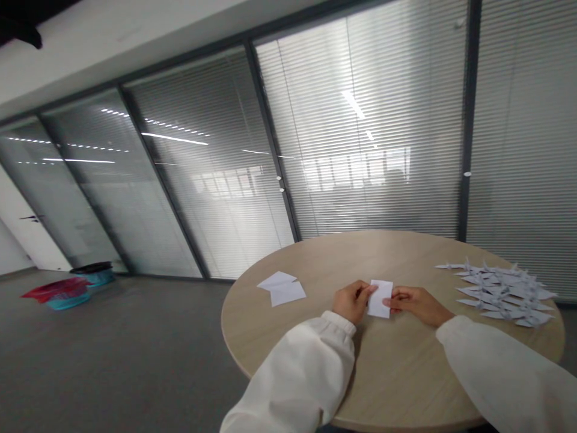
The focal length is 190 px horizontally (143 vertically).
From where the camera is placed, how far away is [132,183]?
94.77 inches

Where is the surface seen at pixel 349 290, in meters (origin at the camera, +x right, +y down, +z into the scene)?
(0.118, 0.190, 0.355)

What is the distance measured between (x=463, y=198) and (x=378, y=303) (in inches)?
39.28

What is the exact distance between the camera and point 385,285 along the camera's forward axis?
35.4 centimetres

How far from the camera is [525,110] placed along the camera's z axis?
0.64 m

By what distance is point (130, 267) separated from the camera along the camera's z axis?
2.96 meters

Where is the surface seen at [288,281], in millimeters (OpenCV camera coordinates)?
(5, 264, 600)

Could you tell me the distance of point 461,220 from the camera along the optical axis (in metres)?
0.91

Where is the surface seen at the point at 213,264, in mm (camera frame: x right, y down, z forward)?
(-762, 690, 2332)

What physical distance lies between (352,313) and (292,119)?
4.492 ft

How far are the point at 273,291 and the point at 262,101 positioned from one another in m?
1.37

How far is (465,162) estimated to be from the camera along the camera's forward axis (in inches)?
32.36

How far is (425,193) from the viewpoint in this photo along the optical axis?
3.128 ft

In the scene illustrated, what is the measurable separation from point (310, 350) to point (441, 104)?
1357 millimetres

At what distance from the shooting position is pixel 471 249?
0.52m

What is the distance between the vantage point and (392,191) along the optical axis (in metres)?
1.24
